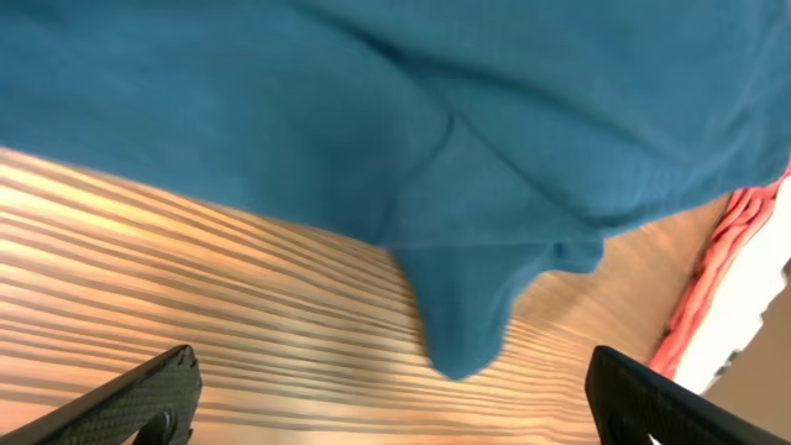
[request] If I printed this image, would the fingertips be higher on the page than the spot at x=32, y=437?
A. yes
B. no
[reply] A.
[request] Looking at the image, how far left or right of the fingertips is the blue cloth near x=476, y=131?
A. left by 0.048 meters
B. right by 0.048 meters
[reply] B.
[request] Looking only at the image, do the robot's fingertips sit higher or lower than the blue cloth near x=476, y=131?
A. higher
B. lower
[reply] B.
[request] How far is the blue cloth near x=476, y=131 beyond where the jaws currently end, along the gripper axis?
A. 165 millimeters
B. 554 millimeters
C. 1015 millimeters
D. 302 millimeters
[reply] A.
